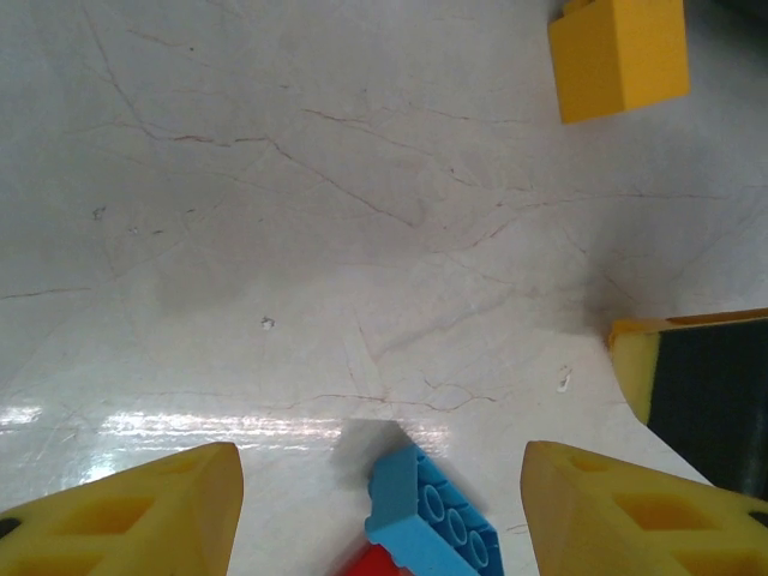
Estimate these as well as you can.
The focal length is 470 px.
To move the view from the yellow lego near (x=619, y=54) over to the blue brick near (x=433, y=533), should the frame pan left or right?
left
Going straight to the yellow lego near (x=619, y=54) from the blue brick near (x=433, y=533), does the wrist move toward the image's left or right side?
right
